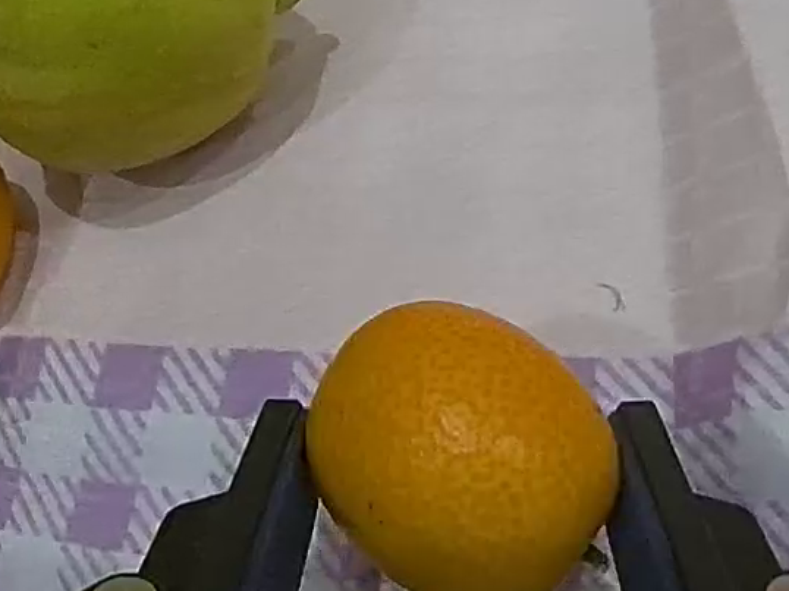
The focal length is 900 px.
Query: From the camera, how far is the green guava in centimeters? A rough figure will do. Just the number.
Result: 13
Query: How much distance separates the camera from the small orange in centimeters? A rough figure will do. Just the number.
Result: 9
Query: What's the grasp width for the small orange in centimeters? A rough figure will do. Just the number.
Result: 4
